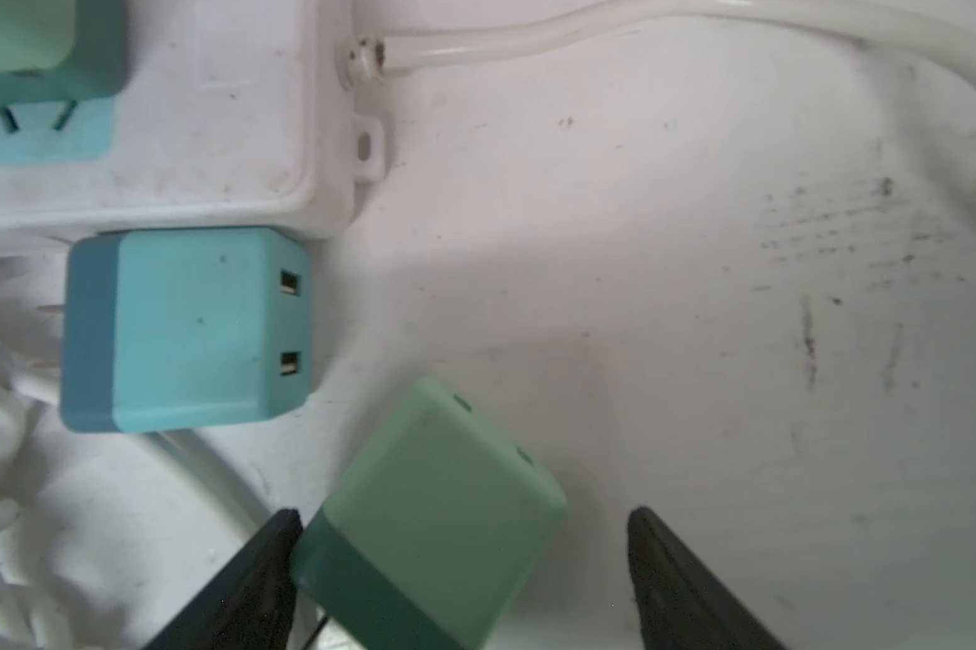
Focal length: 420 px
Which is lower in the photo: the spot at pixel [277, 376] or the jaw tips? The jaw tips
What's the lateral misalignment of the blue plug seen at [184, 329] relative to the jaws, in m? 0.058 metres to the left
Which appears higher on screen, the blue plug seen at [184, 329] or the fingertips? The blue plug seen at [184, 329]
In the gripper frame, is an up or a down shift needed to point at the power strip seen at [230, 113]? Up
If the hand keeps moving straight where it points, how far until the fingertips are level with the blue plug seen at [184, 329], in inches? Roughly 0.6 inches
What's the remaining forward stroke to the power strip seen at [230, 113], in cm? Roughly 3.5 centimetres
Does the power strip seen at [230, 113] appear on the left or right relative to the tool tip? Left
